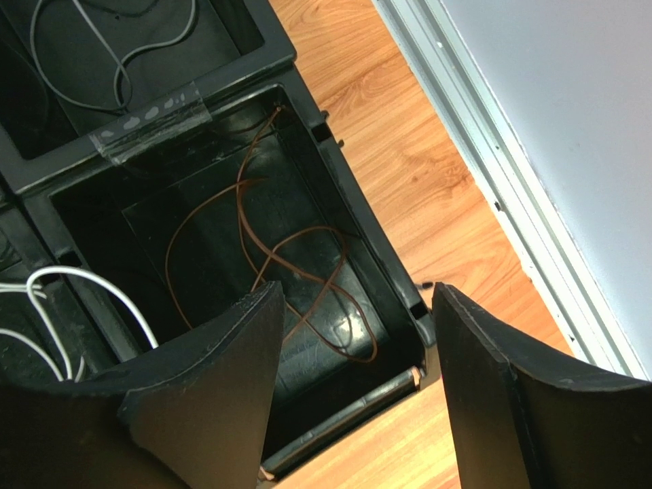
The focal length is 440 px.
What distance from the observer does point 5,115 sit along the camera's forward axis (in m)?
0.179

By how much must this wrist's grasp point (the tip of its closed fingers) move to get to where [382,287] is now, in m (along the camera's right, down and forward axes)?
(0.017, 0.005, 0.064)

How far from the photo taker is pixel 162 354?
9.2 cm

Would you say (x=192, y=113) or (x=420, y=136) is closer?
(x=192, y=113)

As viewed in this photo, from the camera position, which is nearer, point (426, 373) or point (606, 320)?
point (426, 373)

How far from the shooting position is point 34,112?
8.92 inches

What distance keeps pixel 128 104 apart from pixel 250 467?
21.4 centimetres

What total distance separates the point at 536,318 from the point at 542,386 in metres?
0.253

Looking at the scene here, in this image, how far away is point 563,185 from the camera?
0.995ft

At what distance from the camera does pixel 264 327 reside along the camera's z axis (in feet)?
0.394

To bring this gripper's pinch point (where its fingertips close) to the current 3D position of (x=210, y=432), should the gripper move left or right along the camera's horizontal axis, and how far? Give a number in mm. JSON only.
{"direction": "left", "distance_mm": 32}

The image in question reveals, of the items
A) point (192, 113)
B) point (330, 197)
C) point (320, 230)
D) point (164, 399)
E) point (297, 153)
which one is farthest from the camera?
point (320, 230)

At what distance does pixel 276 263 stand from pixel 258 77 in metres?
0.115

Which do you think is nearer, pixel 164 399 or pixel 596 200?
pixel 164 399

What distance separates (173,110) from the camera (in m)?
0.174

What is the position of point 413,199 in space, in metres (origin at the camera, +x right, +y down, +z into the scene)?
(0.056, -0.029, 0.273)

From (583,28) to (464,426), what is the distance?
225mm

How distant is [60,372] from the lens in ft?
0.817

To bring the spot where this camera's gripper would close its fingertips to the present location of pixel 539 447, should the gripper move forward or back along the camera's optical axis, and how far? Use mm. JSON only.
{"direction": "back", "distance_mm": 90}

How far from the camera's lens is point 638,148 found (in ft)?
0.755

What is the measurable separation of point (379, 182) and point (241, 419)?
19.6 cm

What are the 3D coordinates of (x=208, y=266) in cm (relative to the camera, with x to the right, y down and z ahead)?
(-6.7, 1.3, 25.9)

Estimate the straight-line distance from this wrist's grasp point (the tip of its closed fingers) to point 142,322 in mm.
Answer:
87

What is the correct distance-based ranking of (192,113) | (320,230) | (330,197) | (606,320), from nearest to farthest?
(192,113) < (330,197) < (320,230) < (606,320)

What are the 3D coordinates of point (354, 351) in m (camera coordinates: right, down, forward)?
(0.018, 0.066, 0.269)

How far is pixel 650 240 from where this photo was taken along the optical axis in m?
0.259

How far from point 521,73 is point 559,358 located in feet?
0.850
